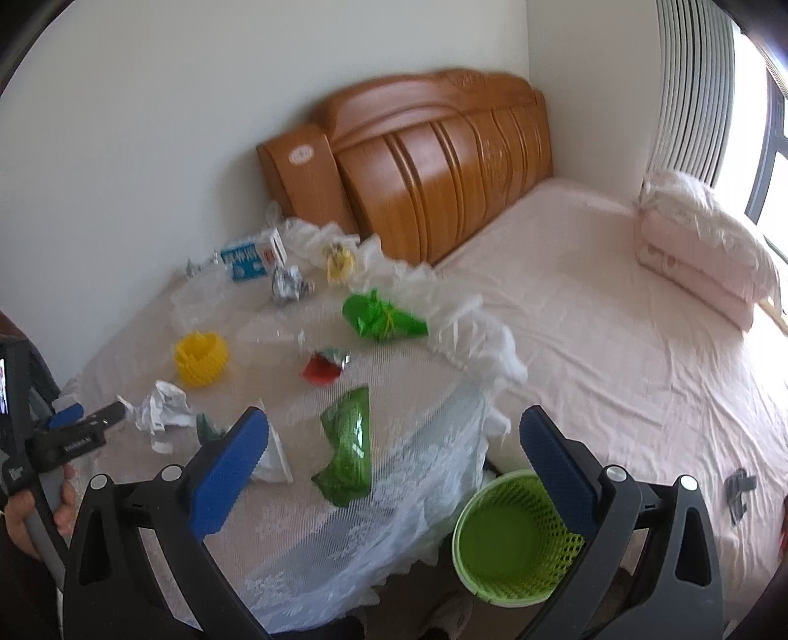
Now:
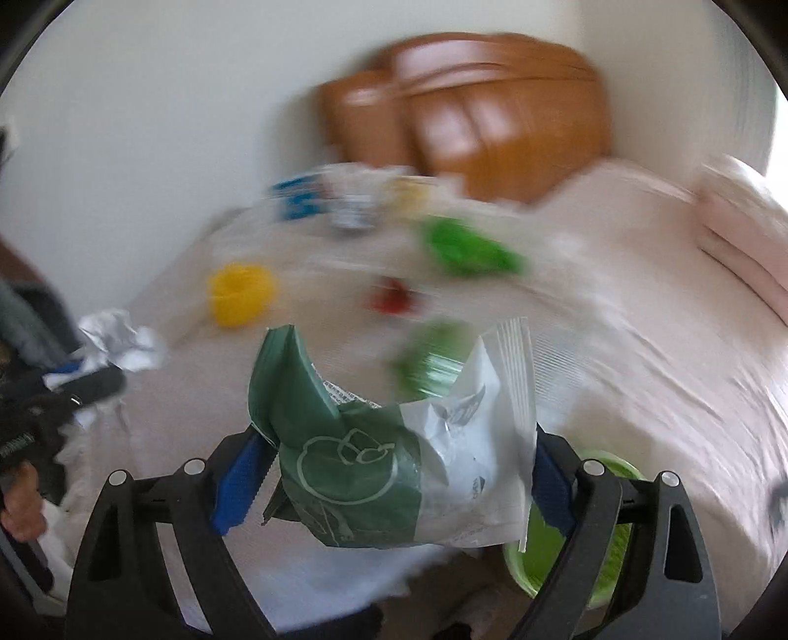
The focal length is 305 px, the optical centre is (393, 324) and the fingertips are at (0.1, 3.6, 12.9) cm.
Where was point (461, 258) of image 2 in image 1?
[372, 330]
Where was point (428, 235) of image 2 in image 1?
[346, 306]
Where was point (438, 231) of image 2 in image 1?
[352, 304]
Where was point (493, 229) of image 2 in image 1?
[403, 296]
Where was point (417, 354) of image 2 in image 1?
[336, 416]
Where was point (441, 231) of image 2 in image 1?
[355, 304]
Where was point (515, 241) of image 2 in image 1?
[424, 307]
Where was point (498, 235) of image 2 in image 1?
[407, 302]
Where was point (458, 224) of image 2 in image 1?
[369, 297]
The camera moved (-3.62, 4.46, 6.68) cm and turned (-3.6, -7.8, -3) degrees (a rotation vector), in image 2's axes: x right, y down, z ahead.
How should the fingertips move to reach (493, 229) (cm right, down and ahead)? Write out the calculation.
Match in image 1: (403, 296)
Lens distortion: too large to triangulate
Depth by eye ~ 30.6 cm
Right of the camera ~ 10.8 cm
Down from the camera ~ -10.3 cm
Offset = (right, down, depth) - fingertips = (10.8, -10.3, 30.6) - (0.1, 3.6, 12.9) = (10.7, -13.9, 17.7) cm
Between the fingers? no
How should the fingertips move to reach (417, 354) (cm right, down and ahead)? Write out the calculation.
Match in image 1: (336, 416)
Lens distortion: too large to triangulate
Depth by eye ~ 21.5 cm
Right of the camera = (x - centre x) * depth / focal length = (417 - 393) * 21.5 / 305 = 1.7 cm
Down from the camera = (y - centre y) * depth / focal length = (354 - 324) * 21.5 / 305 = 2.1 cm
Offset = (right, down, depth) - fingertips = (1.7, 2.1, 21.5) - (0.1, 3.6, 12.9) = (1.6, -1.5, 8.6) cm
Between the fingers? no
